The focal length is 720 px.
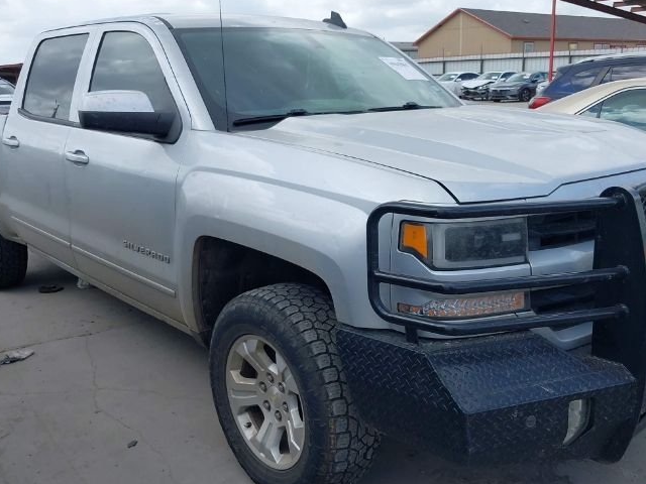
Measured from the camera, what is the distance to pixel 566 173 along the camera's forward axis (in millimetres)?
2341

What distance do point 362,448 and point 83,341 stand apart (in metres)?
2.56

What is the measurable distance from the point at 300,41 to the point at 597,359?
2.24m

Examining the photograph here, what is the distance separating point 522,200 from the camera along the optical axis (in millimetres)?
2227

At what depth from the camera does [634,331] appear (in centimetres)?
219

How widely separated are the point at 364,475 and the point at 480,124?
1.52 metres

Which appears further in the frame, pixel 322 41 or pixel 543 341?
pixel 322 41

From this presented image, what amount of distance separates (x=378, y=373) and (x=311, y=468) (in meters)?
0.51

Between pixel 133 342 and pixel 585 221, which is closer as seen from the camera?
pixel 585 221

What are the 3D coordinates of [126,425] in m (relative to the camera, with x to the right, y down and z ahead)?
(-0.91, 0.85, 3.41)

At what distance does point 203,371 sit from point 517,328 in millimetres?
2270

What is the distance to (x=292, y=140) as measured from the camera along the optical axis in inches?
110

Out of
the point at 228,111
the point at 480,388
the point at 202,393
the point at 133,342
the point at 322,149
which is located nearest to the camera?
the point at 480,388

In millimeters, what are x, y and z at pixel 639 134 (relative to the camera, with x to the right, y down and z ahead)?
(1375, -467, 3078)

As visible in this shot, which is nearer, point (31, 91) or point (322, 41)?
point (322, 41)

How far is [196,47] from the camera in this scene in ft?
11.0

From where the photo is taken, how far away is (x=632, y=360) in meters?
2.21

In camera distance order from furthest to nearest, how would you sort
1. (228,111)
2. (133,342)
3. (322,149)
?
(133,342)
(228,111)
(322,149)

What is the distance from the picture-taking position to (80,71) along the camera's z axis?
4.04 meters

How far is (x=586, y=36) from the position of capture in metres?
54.2

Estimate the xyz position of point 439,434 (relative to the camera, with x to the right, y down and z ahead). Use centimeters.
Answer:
(34, 55, 208)

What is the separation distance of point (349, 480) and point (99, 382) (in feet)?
6.09

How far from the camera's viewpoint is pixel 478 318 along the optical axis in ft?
7.18
